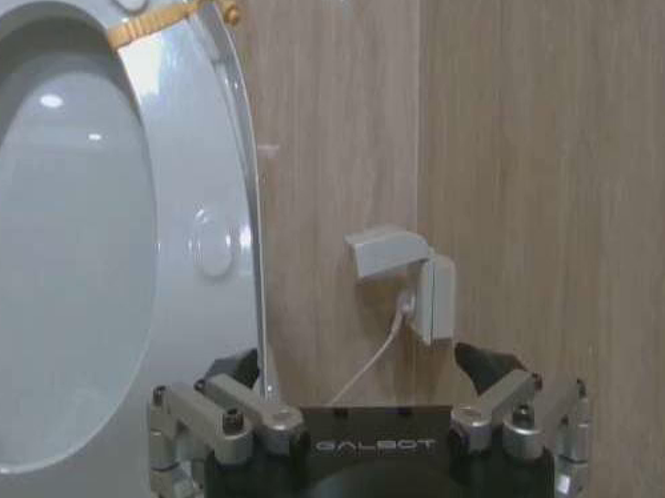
I need to know: is the spot at pixel (397,368) over 70 inches from the camera?
Answer:
No
Okay, the spot at pixel (201,95) versus the spot at pixel (351,276): which one's closer to the camera?
Answer:
spot at pixel (201,95)
How far into the scene is the spot at pixel (648,324), counting from the camera (inches)? Leave out the unit.
Answer:
15
